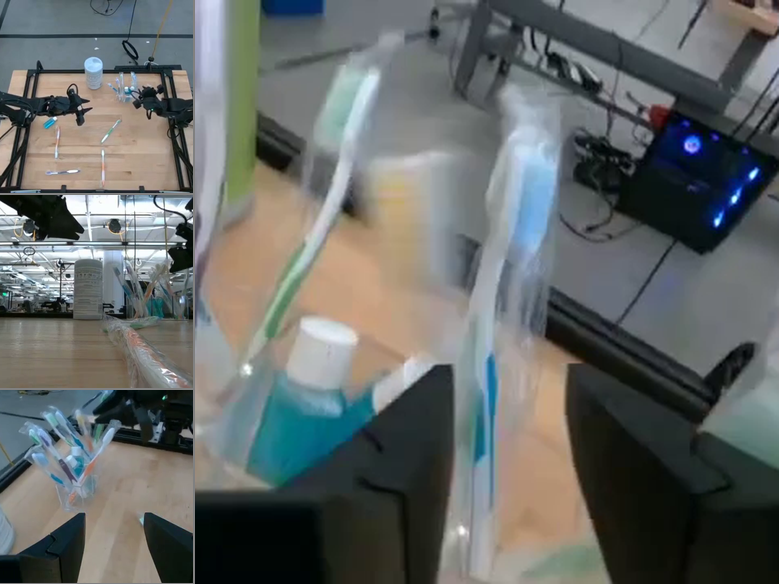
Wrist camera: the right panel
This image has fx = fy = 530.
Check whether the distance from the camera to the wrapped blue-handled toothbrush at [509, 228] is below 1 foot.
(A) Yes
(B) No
A
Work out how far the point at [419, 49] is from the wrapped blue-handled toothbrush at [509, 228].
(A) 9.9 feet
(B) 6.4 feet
A
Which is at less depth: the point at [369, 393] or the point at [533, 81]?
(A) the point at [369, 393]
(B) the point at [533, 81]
A
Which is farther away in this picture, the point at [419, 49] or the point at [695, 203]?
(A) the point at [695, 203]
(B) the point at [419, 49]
B
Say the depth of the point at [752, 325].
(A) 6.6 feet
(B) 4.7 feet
A
